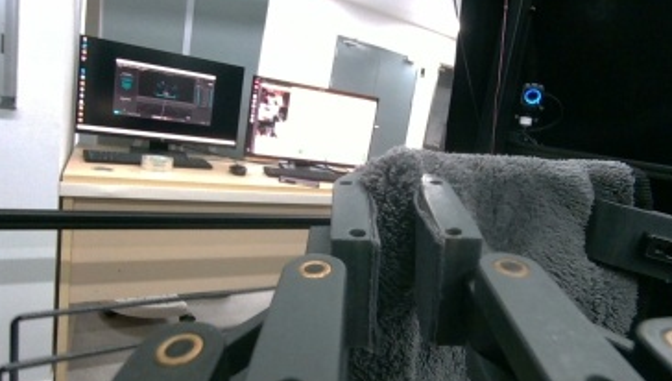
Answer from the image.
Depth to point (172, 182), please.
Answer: 1.34 m.
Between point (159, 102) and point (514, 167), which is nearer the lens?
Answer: Point (514, 167).
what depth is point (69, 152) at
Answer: 1.42 m.
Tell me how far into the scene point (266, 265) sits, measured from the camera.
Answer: 1.60 m.
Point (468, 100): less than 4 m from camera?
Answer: Yes.
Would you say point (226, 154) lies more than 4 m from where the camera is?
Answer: No.
